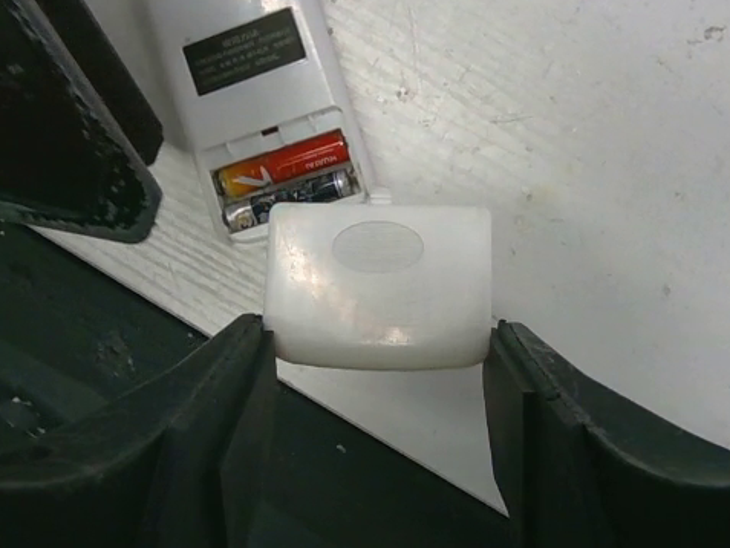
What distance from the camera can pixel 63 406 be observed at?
0.24 meters

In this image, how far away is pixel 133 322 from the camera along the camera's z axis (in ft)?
0.78

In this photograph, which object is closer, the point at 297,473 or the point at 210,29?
the point at 210,29

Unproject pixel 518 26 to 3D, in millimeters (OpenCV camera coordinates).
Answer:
(52, -84, 219)

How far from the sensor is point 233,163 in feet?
0.70

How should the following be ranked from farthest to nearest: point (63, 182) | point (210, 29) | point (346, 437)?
point (346, 437) → point (210, 29) → point (63, 182)

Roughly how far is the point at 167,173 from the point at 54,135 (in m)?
0.11

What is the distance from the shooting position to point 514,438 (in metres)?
0.12

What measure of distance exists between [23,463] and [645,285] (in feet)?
0.65

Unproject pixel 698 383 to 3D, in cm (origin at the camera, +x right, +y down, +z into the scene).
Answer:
(11.3, 3.7, 22.1)

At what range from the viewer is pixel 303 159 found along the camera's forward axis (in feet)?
0.70

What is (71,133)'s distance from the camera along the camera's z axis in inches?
4.82

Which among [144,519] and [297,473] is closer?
[144,519]

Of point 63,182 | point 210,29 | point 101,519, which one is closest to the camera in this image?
point 101,519

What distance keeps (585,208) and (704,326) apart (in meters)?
0.06

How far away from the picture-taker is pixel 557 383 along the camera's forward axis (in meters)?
0.10

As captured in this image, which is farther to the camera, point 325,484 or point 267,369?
point 325,484

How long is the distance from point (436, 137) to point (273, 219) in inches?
3.81

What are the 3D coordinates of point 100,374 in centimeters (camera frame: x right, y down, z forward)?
(-9.3, 3.5, 23.9)

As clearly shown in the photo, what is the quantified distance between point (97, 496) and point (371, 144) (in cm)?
17.7

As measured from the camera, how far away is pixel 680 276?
21.9 cm

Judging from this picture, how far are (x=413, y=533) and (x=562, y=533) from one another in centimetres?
15.0

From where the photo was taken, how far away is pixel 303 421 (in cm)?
23.4
